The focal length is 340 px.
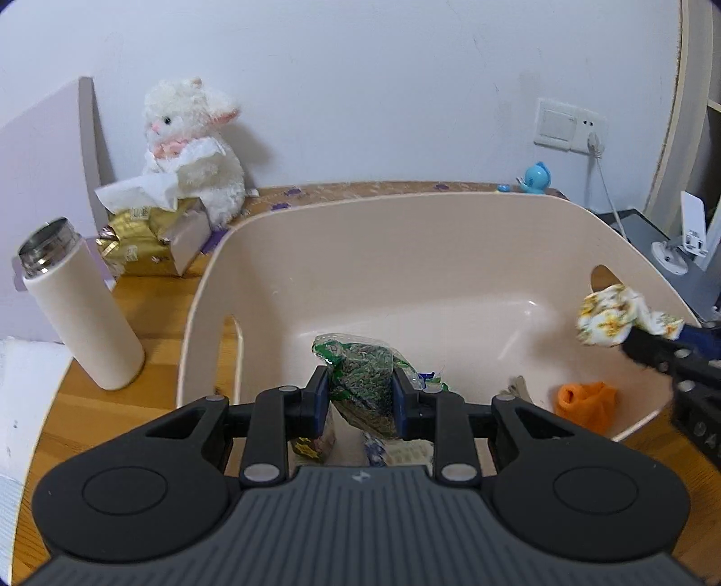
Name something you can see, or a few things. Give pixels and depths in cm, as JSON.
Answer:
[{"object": "white bottle", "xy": [77, 306], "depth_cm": 18.4}, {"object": "wall socket", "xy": [570, 125], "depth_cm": 47.4}, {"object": "beige tub", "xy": [405, 234], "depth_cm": 25.6}, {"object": "gold tissue pack", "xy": [148, 238], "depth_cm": 34.4}, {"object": "white plush toy", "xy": [193, 148], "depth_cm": 36.8}, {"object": "wooden table", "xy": [102, 419], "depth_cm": 21.6}]

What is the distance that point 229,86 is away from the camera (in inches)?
16.45

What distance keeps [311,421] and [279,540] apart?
55mm

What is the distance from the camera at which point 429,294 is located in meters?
0.30

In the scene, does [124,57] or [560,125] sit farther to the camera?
[560,125]

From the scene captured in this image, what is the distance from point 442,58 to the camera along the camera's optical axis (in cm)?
41.2

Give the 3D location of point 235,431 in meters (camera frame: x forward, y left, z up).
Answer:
(0.091, 0.038, -0.042)

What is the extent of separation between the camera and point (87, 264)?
190mm

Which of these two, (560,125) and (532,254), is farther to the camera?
(560,125)

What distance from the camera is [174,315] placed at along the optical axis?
31.4 centimetres

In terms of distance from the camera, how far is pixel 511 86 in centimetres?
43.8

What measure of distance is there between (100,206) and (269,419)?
1.938ft

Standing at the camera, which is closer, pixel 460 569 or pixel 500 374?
pixel 460 569

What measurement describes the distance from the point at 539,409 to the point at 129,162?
66.7 centimetres

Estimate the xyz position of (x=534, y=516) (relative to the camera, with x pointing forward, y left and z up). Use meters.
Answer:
(0.043, -0.030, -0.039)

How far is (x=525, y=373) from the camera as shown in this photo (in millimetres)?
255

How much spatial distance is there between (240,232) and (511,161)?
0.52m

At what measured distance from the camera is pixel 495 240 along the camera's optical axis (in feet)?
0.89
